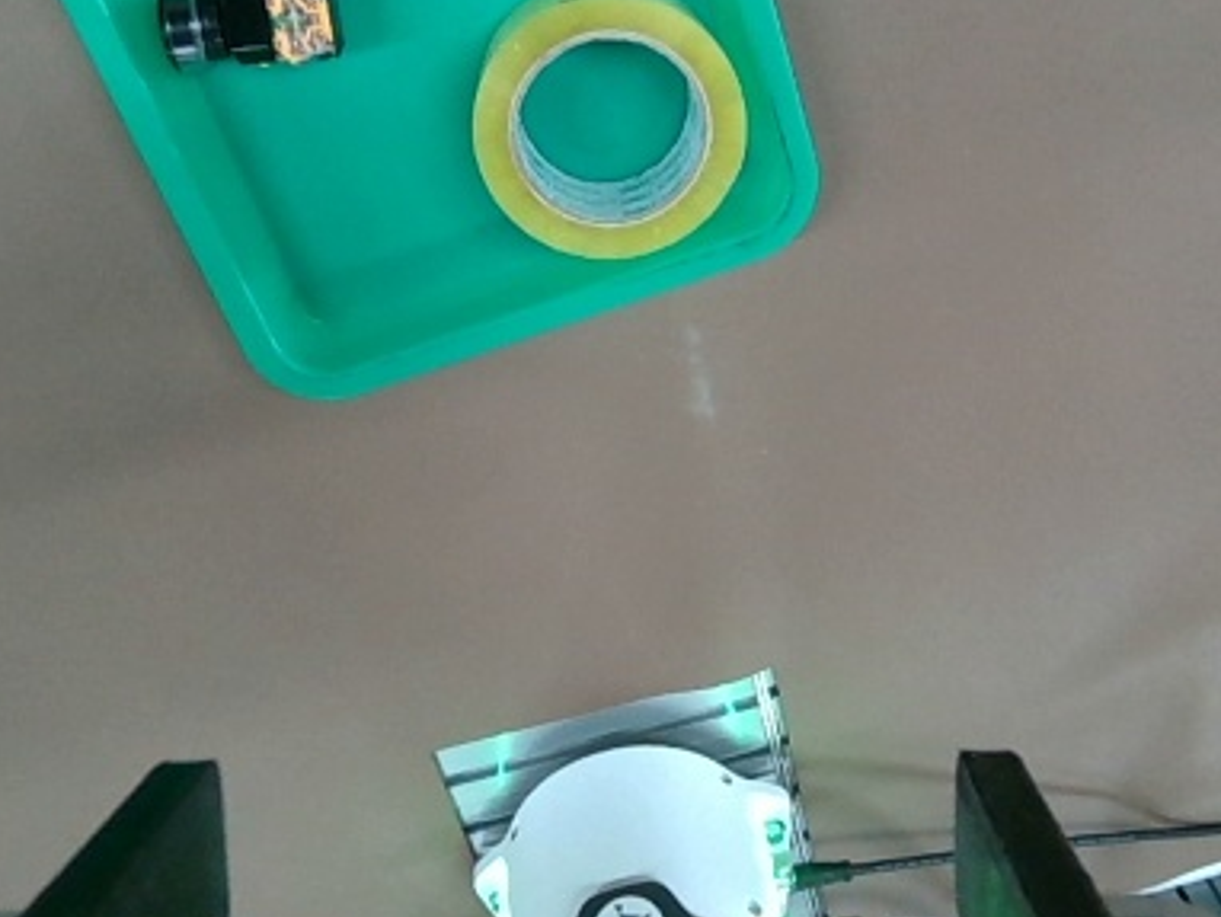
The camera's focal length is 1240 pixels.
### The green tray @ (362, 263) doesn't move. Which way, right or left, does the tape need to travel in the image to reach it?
Left

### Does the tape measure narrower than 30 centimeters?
Yes

